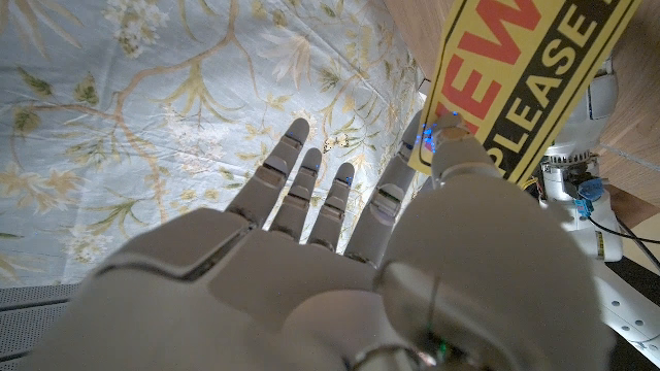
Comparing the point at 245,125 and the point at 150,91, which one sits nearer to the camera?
the point at 150,91

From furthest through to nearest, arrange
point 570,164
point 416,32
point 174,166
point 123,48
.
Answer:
point 416,32 > point 174,166 > point 123,48 > point 570,164

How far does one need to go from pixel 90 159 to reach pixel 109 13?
0.22 m

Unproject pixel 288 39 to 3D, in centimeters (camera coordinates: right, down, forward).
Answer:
(-9.0, -28.1, 45.3)

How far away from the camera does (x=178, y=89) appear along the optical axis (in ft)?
1.32

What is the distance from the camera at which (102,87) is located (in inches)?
13.99

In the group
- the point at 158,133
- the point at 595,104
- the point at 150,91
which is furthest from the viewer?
the point at 158,133

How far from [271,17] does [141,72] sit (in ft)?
0.77

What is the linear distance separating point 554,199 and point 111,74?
695mm

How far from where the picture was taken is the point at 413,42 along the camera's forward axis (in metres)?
0.64

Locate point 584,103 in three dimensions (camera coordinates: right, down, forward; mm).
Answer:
(315, -105, 289)

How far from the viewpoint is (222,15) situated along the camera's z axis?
15.26 inches

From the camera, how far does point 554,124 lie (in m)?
0.12

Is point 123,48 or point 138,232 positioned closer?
point 123,48

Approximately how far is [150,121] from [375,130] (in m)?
0.54

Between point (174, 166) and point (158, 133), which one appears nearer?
point (158, 133)

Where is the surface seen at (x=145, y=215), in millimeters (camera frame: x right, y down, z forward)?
(-418, 46, 509)

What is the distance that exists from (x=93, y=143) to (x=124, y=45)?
0.16m

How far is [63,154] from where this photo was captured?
1.233ft

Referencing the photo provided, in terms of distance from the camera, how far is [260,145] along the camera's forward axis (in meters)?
0.55

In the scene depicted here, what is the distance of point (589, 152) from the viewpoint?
306 mm

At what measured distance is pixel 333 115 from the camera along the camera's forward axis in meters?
0.59

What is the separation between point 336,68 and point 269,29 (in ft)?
0.54
